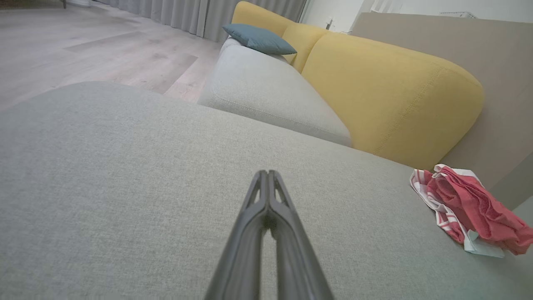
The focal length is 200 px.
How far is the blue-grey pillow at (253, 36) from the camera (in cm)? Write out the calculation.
Actual size: about 66.6 cm
Edge pixels: (223, 25), (296, 53)
Size in pixels = sqrt((296 - 223)^2 + (53 - 25)^2) = 78 px
Distance from the camera = focal length * actual size / size in pixels = 200 * 66.6 / 78 = 170.8 cm
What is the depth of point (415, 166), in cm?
75.9
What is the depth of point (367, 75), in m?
0.844
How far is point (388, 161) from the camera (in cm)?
56.5
